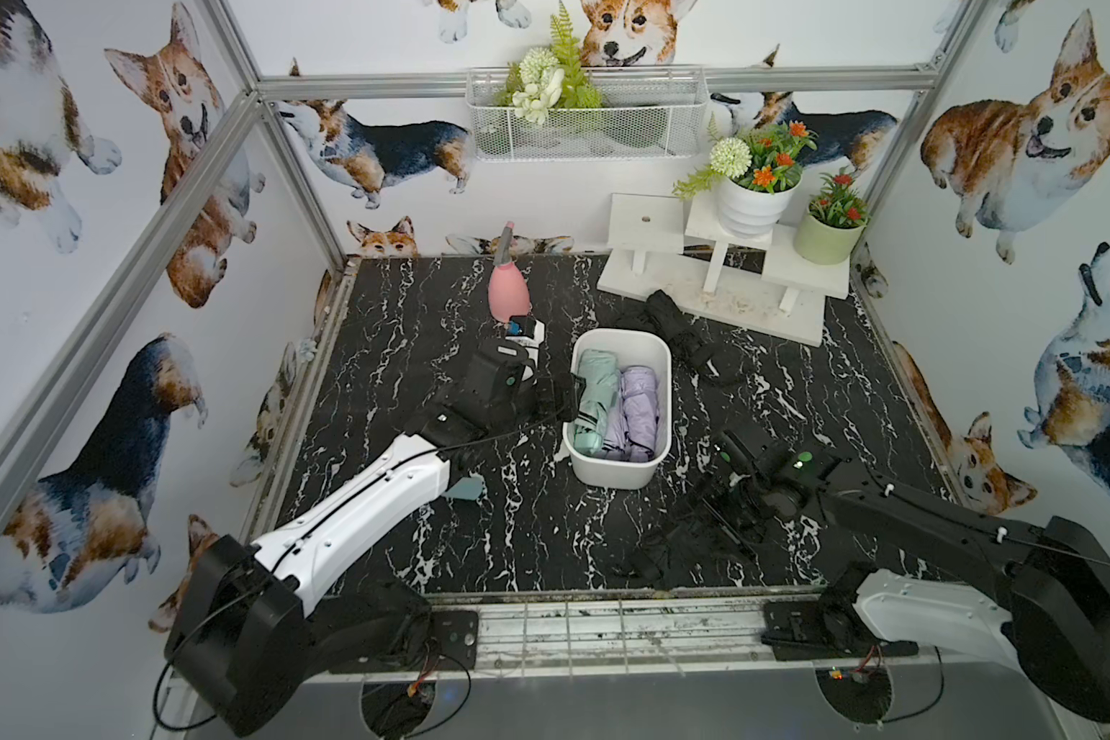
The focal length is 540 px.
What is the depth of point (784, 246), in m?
1.042
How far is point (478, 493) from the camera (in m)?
0.876
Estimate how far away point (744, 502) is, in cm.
70.5
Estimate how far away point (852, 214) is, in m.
0.922
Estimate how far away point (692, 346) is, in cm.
103.6
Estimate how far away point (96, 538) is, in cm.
61.7
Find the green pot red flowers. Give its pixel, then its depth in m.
(828, 228), 0.937 m
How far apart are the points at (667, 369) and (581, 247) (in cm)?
47.1
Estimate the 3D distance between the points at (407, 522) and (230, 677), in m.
0.470
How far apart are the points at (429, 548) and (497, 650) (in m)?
0.179
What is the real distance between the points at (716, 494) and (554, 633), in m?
0.306
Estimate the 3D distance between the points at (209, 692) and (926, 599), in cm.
67.4
